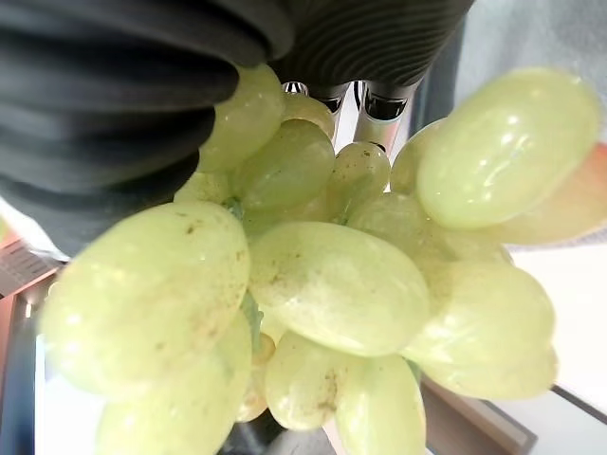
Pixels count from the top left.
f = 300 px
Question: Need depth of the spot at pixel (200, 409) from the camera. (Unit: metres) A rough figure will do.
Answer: 0.06 metres from the camera.

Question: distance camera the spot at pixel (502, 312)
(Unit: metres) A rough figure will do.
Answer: Looks like 0.06 metres.

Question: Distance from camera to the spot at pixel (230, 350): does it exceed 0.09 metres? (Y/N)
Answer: N

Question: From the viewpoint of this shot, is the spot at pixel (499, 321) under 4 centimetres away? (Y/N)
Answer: N

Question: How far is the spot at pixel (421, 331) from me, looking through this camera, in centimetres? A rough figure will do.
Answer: The camera is 7 centimetres from the spot at pixel (421, 331).

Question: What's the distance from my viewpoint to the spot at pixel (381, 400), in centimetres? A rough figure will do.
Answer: Estimated at 7 centimetres.

